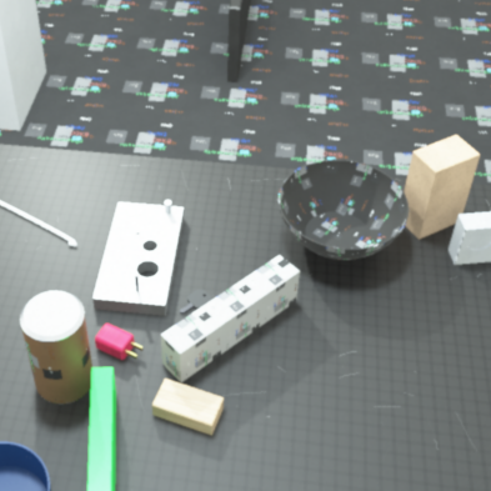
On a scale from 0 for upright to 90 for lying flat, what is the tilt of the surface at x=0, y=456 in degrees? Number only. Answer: 6
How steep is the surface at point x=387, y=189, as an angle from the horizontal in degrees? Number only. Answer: 68
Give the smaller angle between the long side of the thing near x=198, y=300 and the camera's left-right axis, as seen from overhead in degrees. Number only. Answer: 43
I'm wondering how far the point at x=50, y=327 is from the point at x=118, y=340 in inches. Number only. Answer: 5.1
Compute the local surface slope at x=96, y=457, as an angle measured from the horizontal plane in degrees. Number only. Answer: 0
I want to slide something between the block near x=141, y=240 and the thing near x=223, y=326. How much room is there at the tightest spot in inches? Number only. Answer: 2.0
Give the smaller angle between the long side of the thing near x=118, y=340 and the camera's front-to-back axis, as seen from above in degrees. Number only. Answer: 66
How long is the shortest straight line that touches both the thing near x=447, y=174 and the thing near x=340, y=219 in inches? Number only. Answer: 0.4
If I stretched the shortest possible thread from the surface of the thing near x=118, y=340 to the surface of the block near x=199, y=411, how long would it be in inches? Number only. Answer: 1.9
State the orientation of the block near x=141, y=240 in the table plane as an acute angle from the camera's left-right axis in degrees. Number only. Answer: 86
